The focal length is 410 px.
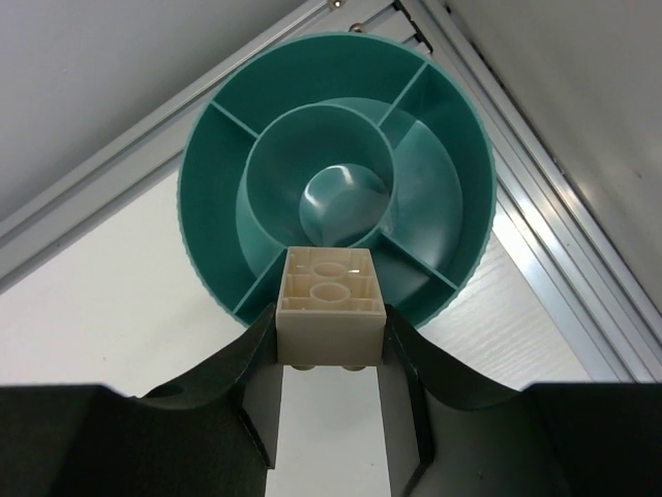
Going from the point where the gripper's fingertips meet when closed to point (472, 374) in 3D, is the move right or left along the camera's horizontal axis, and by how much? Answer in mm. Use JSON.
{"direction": "right", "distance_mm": 30}

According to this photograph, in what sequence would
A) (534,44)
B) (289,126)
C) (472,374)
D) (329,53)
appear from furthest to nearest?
(534,44)
(329,53)
(289,126)
(472,374)

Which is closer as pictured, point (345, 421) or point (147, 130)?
point (345, 421)

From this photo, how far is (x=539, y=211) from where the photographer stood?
0.900 feet

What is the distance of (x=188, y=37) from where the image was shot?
28.5 cm

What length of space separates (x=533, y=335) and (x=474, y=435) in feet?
0.788

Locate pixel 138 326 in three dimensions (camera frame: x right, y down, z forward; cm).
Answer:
(-14.7, 5.4, 29.6)

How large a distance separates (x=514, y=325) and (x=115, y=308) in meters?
0.282

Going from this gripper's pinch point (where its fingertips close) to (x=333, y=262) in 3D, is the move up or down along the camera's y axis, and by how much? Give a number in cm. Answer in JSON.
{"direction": "up", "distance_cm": 1.8}

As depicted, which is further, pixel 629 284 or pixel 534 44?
pixel 629 284

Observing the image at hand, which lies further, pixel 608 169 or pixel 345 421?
pixel 345 421

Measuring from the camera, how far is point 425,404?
0.068 m

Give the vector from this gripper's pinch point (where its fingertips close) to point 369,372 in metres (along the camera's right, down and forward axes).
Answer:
(0.024, 0.058, 0.125)

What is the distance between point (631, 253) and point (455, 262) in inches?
5.31

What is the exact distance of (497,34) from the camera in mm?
258

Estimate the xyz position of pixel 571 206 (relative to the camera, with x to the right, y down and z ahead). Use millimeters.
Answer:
(157, -32, 273)

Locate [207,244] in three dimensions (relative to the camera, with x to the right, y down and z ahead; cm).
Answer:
(-6.7, -0.4, 20.9)

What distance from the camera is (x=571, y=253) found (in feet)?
0.880

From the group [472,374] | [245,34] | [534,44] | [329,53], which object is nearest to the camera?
[472,374]

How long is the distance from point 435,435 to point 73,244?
328 mm

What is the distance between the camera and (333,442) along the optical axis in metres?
0.275

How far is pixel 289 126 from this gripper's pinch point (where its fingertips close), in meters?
0.080

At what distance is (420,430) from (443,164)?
0.184 m

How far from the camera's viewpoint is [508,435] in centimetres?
4.4

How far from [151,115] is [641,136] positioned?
32.4 cm

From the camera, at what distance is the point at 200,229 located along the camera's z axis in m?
0.206

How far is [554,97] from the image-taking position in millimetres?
240
